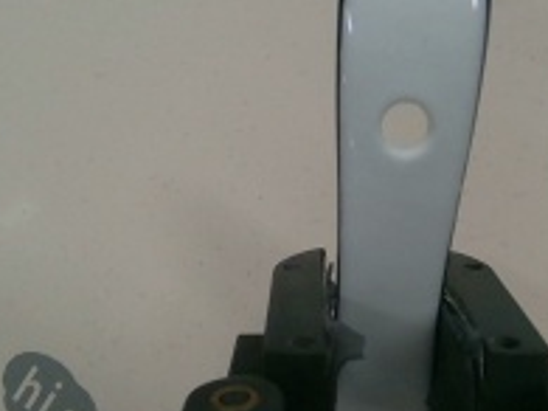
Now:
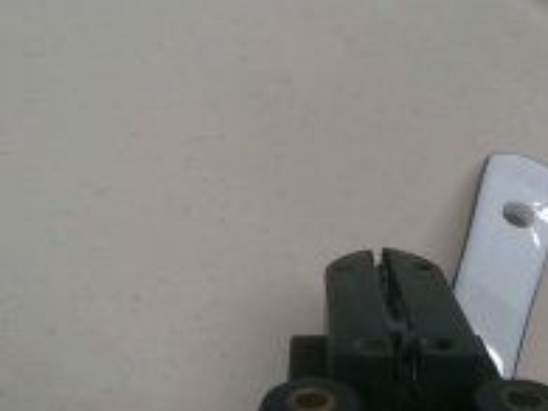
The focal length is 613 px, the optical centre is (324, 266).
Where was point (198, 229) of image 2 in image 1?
[242, 205]
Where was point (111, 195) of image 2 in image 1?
[174, 185]
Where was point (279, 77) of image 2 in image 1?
[296, 70]
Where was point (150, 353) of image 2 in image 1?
[216, 305]
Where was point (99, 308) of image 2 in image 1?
[175, 274]
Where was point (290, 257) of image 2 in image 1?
[316, 221]
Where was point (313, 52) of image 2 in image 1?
[322, 44]
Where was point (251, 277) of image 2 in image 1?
[286, 240]
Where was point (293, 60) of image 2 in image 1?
[307, 54]
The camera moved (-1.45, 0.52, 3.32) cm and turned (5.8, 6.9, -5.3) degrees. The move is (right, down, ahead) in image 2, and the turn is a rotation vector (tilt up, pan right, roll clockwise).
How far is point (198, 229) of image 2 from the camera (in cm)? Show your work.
Same point in image 1: (242, 205)
Lens distortion: small
Without the rotation = (242, 205) rotated by (-5.8, -6.9, 5.3) degrees = (169, 256)
Shift in x = 169 - 198 = -29 px
Pixels from centre = 169 - 324 = -155 px
Depth = (focal length * move right - pixels from centre * move ahead) / shift = (613 * (-1.45) - (-155) * 3.32) / (-29) = (-888.85 - (-514.6)) / (-29) = -374.25 / (-29) = 12.9 cm
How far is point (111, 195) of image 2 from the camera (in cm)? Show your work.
Same point in image 1: (174, 185)
Lens distortion: small
Without the rotation = (174, 185) rotated by (-5.8, -6.9, 5.3) degrees = (100, 228)
Shift in y = 228 - 195 = 33 px
Pixels from centre = 228 - 266 = -38 px
Depth = (focal length * move down - pixels from centre * move ahead) / shift = (613 * 0.52 - (-38) * 3.32) / 33 = (318.76 - (-126.16)) / 33 = 444.92 / 33 = 13.5 cm
